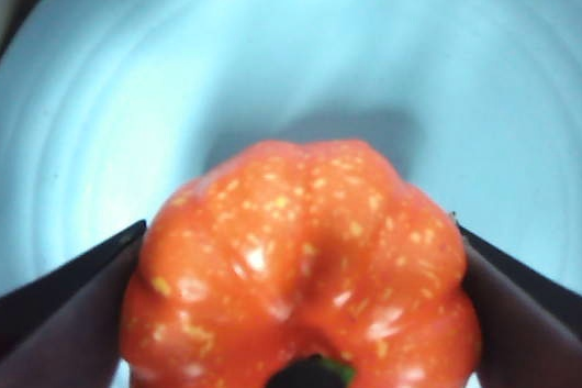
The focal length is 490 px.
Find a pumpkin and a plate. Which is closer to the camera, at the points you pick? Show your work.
Pumpkin: at (299, 251), depth: about 9.1 cm
Plate: at (299, 20), depth: about 15.2 cm
Comparison: 9.1 < 15.2
Closer to the camera: pumpkin
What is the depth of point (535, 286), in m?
0.10
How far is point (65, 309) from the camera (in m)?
0.09
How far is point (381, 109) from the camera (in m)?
0.15
